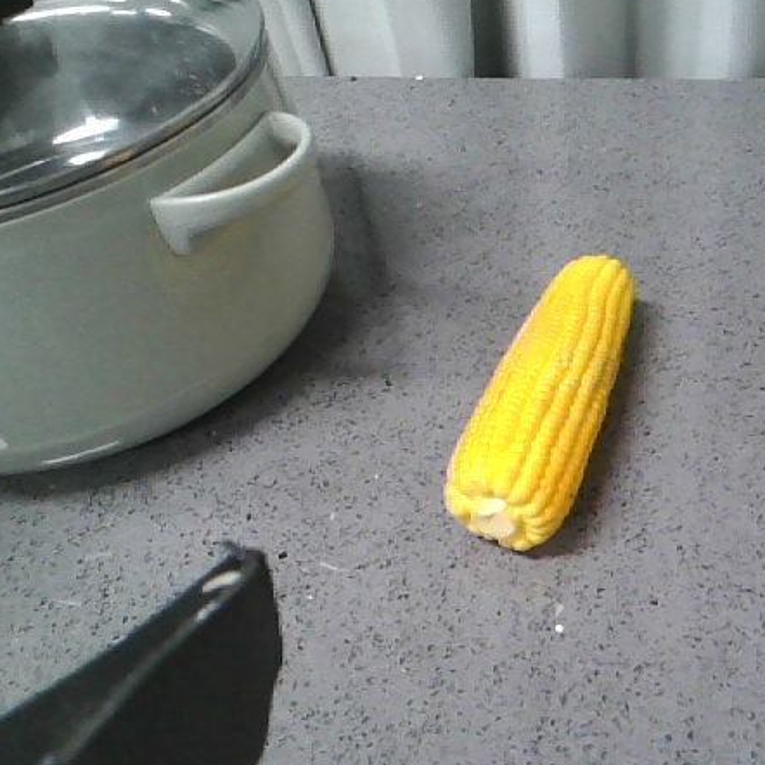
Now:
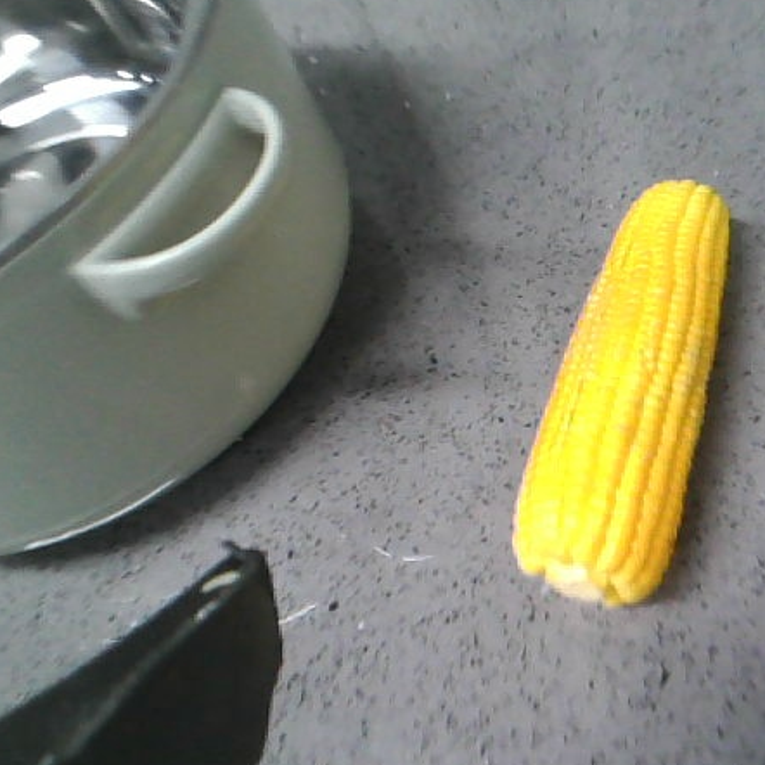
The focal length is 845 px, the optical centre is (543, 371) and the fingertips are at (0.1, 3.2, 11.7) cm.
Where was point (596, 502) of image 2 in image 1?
[514, 448]
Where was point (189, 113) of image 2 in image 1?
[238, 125]
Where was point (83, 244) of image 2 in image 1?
[155, 190]
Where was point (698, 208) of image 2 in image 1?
[610, 272]
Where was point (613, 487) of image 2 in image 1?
[529, 439]
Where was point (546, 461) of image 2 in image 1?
[477, 423]
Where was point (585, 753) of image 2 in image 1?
[489, 662]
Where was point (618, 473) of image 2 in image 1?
[534, 430]
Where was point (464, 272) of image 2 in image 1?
[420, 324]
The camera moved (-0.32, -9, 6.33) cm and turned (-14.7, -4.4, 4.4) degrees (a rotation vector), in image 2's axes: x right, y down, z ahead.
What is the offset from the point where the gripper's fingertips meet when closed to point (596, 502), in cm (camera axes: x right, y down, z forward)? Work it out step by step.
Same point in image 1: (514, 448)
Lens distortion: small
With the camera's turn undone = (514, 448) rotated by (14.7, 4.4, -4.4) degrees = (577, 229)
Disparity in y = 229 - 502 = -273 px
Pixels from centre = 229 - 371 = -142 px
Depth = (focal length * move down - pixels from centre * move ahead) / disparity = (845 * (-9) - (-142) * 6.33) / (-273) = (-7605 - (-898.86)) / (-273) = -6706.14 / (-273) = 24.6 cm
Right of the camera = (x - centre x) * depth / focal length = (596 - 543) * 24.6 / 845 = 1.5 cm
Down from the camera = (y - centre y) * depth / focal length = (502 - 371) * 24.6 / 845 = 3.8 cm
From the fingertips = (right, down, depth) - fingertips = (1.5, 3.8, 24.6) - (0.1, 3.2, 11.7) = (1.4, 0.6, 12.9) cm
Between the fingers? no
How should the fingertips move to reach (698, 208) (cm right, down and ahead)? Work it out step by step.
Same point in image 1: (610, 272)
Lens distortion: small
With the camera's turn undone = (610, 272) rotated by (14.7, 4.4, -4.4) degrees = (666, 30)
Disparity in y = 30 - 208 = -178 px
Pixels from centre = 30 - 371 = -341 px
Depth = (focal length * move down - pixels from centre * move ahead) / disparity = (845 * (-9) - (-341) * 6.33) / (-178) = (-7605 - (-2158.53)) / (-178) = -5446.47 / (-178) = 30.6 cm
Right of the camera = (x - centre x) * depth / focal length = (698 - 543) * 30.6 / 845 = 5.6 cm
Down from the camera = (y - centre y) * depth / focal length = (208 - 371) * 30.6 / 845 = -5.9 cm
From the fingertips = (right, down, depth) - fingertips = (5.6, -5.9, 30.6) - (0.1, 3.2, 11.7) = (5.5, -9.1, 18.9) cm
Between the fingers? no
